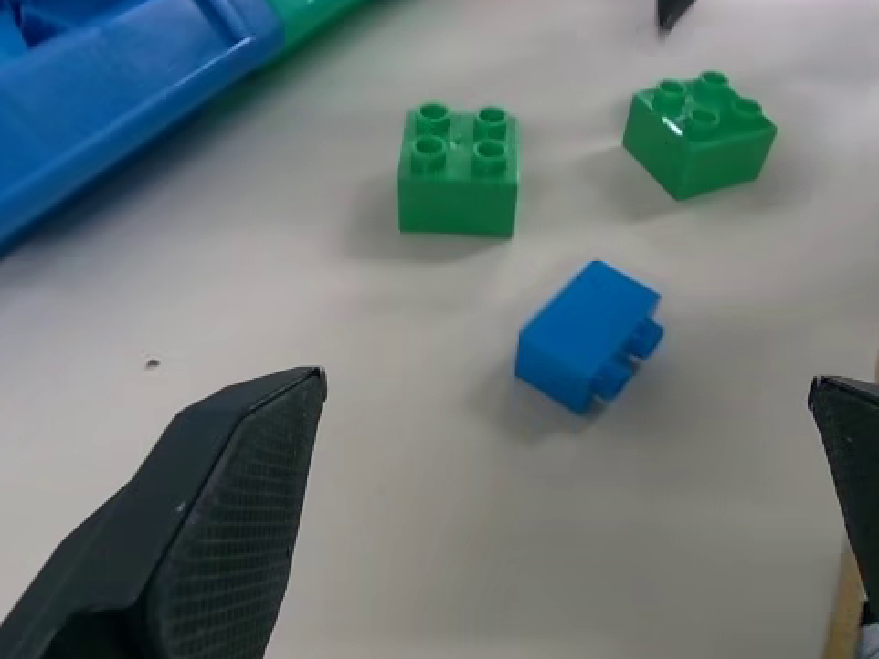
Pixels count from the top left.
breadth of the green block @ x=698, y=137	1.7in
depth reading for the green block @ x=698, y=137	8.4in
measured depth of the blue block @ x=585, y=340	6.4in
